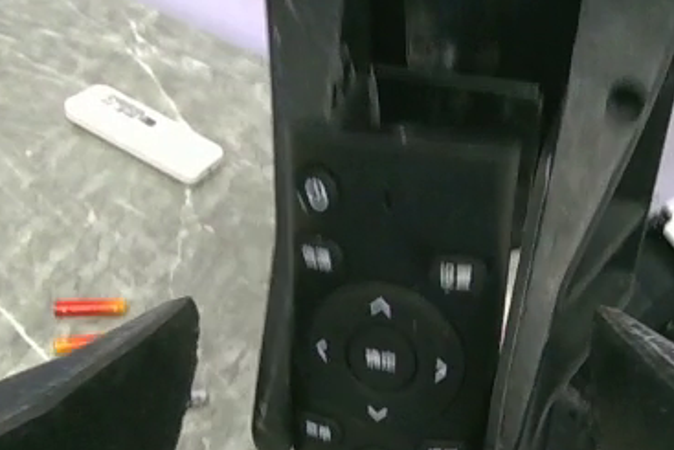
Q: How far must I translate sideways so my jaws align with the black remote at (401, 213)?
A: Probably 0.1 inches right.
